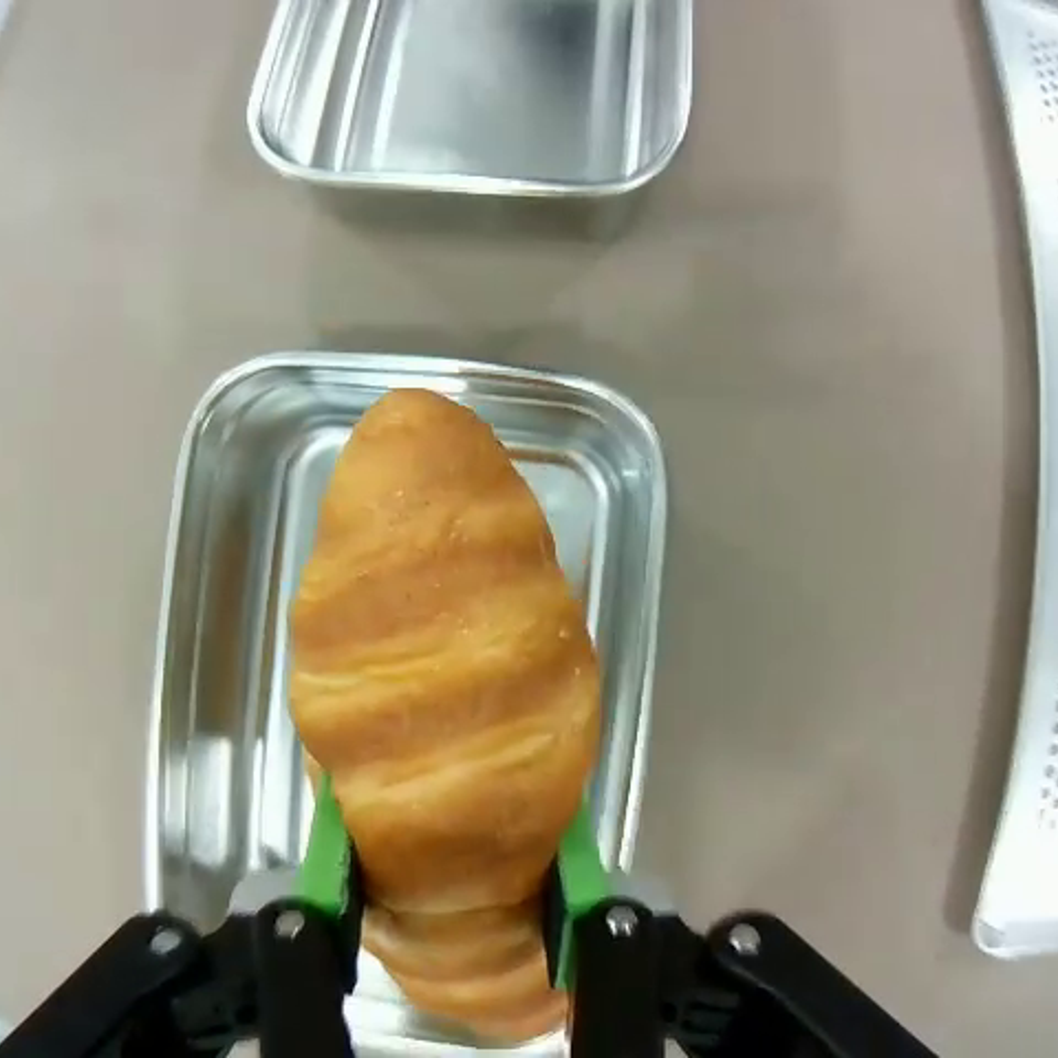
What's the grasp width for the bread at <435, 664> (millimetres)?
The bread at <435, 664>: about 47 millimetres.

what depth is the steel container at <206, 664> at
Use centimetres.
Its depth is about 22.1 centimetres.

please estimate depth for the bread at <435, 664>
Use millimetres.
113 millimetres.

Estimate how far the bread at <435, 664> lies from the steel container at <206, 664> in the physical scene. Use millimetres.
They're about 132 millimetres apart.

